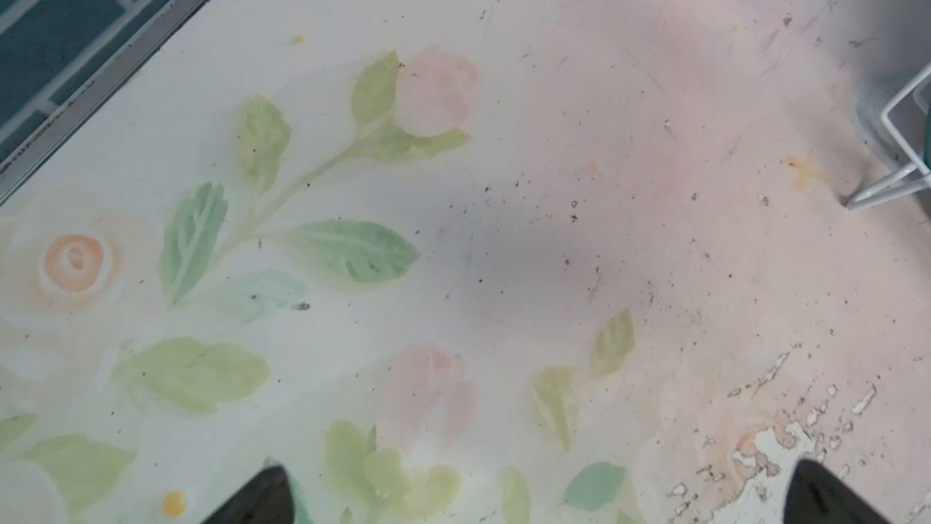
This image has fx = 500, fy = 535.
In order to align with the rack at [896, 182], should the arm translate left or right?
Confirmed: right.

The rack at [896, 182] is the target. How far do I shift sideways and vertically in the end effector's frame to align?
It's 19.4 cm right and 2.6 cm down in the gripper's frame.

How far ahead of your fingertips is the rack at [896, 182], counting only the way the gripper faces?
17.7 cm forward.

